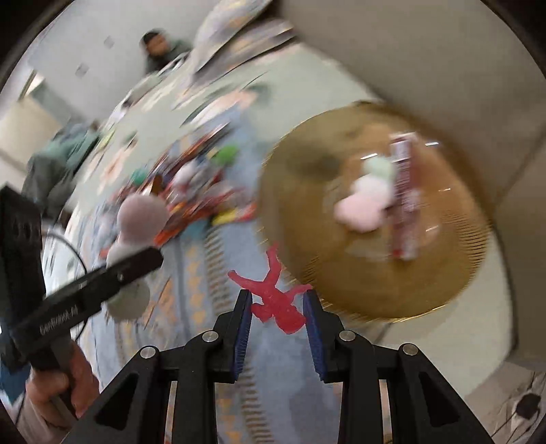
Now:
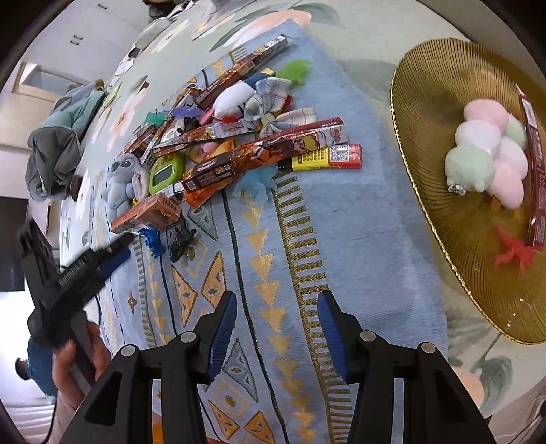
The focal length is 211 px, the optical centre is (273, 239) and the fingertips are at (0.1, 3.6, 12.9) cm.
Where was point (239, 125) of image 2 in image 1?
[187, 193]
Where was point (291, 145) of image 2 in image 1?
[216, 206]
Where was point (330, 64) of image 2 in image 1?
[254, 143]
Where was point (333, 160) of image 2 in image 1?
[239, 214]
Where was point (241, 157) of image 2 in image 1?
[185, 215]
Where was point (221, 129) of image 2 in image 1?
[177, 195]
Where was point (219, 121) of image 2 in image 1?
[176, 190]
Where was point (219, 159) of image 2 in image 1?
[172, 215]
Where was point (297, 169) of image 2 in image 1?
[218, 221]
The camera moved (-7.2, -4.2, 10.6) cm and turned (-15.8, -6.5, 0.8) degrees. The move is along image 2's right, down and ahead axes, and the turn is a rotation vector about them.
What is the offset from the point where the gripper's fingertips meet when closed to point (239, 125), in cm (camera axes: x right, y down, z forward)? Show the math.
Same point in image 1: (187, 193)
Lens distortion: too large to triangulate
Estimated depth ≈ 21.4 cm
Right of the camera ≈ -3.8 cm
Down from the camera ≈ -13.0 cm
Offset = (right, down, depth) - fingertips = (-3.8, -13.0, 21.4) - (0.1, 3.6, 12.9) = (-3.9, -16.6, 8.5) cm
Between the fingers? no
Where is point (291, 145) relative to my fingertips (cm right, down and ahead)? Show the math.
Same point in image 1: (216, 206)
Lens distortion: too large to triangulate
Estimated depth ≈ 18.0 cm
Right of the camera ≈ 1.7 cm
Down from the camera ≈ -8.6 cm
Offset = (right, down, depth) - fingertips = (1.7, -8.6, 18.0) - (0.1, 3.6, 12.9) = (1.6, -12.2, 5.1) cm
Between the fingers? no
